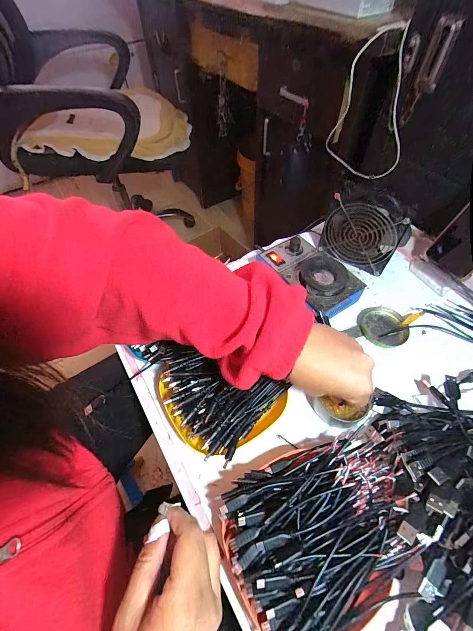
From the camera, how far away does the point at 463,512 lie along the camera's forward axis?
0.25 metres

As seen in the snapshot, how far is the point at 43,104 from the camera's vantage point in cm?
70.4

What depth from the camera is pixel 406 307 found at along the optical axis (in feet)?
1.51

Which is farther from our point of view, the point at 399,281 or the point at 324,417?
the point at 399,281

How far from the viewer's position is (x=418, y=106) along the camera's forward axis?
1.569 feet

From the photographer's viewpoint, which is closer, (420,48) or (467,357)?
(467,357)

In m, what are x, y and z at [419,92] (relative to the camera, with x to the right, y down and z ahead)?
(0.294, -0.358, 0.467)

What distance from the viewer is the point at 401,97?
0.49m

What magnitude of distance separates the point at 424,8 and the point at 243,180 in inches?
34.30

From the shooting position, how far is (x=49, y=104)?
70.2cm

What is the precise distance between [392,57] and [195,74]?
2.665ft

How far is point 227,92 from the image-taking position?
0.93 metres

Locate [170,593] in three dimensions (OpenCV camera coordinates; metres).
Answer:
(-0.045, 0.189, 0.195)

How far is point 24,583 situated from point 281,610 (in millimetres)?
189

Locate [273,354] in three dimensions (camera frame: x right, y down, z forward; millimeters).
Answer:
(32, 34, 252)

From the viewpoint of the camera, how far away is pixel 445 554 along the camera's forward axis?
249 mm

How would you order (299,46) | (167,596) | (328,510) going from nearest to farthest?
(167,596) < (328,510) < (299,46)

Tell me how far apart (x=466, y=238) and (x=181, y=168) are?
1.11m

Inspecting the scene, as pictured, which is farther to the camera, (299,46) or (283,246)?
(299,46)

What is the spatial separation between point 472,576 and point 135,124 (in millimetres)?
900

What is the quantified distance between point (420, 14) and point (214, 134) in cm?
79.1

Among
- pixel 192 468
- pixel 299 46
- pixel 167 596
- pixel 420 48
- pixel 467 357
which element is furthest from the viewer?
pixel 299 46

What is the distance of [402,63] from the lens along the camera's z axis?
47.0 centimetres
